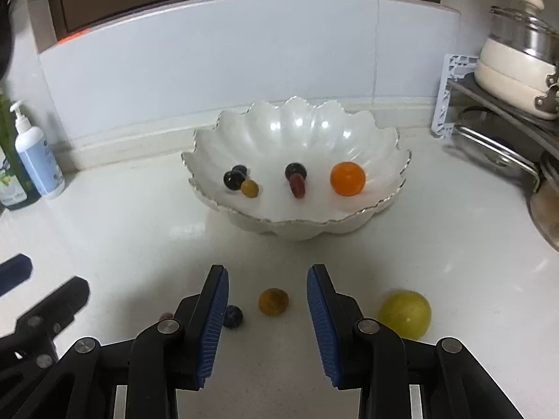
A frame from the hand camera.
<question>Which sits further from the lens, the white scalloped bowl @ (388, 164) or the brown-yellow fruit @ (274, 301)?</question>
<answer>white scalloped bowl</answer>
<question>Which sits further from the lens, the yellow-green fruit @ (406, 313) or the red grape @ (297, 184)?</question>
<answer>red grape</answer>
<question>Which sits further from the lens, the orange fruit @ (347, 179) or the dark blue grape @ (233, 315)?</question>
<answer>orange fruit</answer>
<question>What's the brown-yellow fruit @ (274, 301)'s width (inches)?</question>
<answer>1.1</answer>
